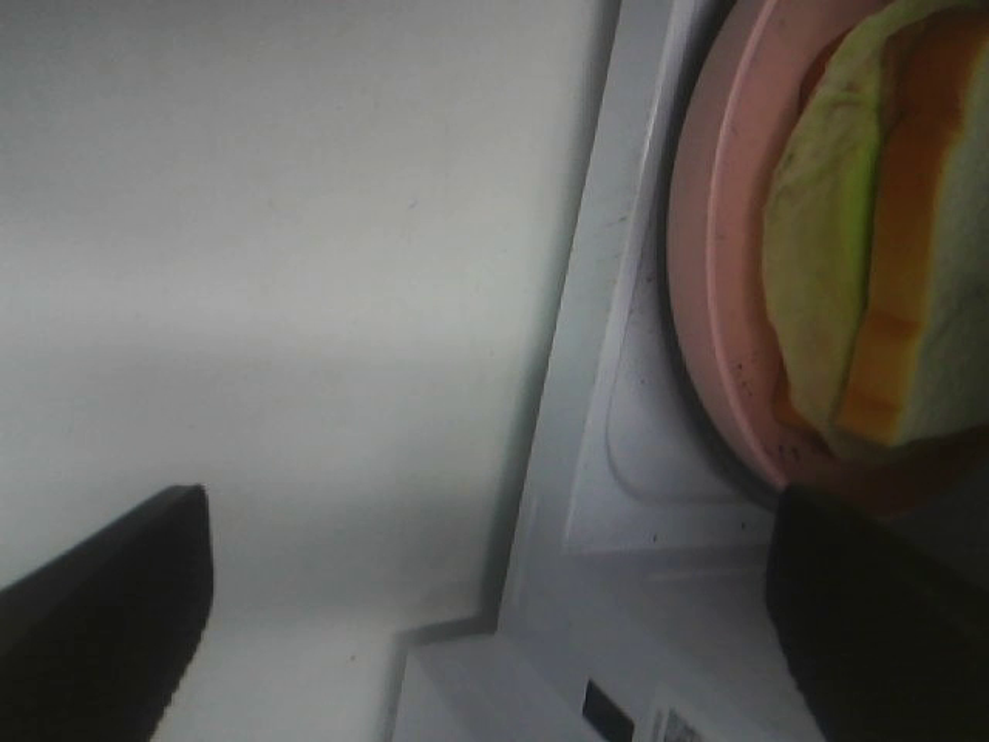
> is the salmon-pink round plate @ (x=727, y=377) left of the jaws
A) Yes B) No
B
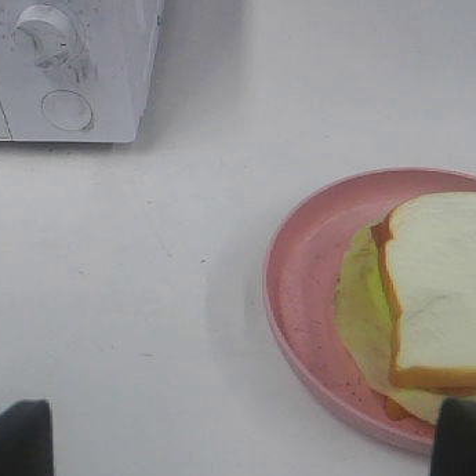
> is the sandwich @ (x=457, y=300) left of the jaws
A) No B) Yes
A
